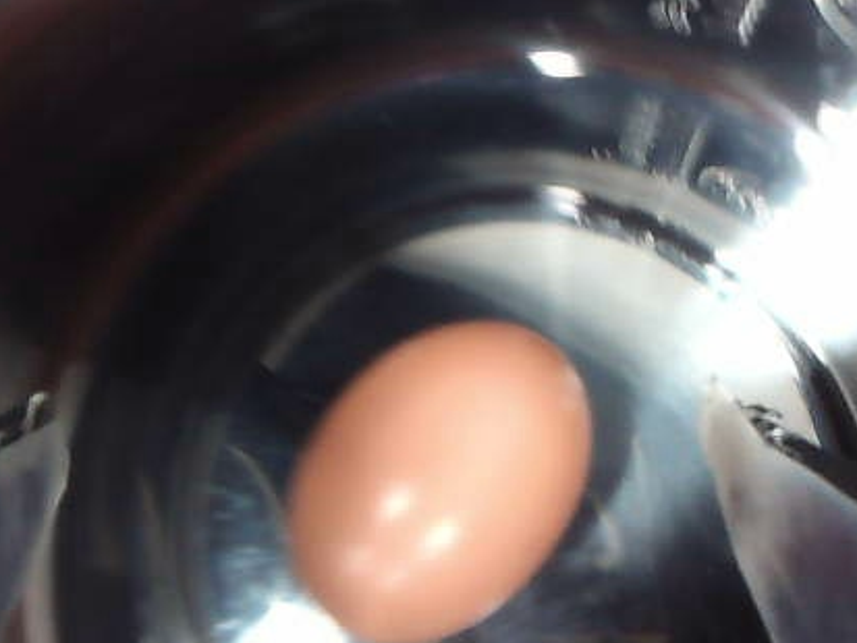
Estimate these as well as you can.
Give me the width of the smooth brown egg, please. Tell me briefly.
roughly 0.056 m

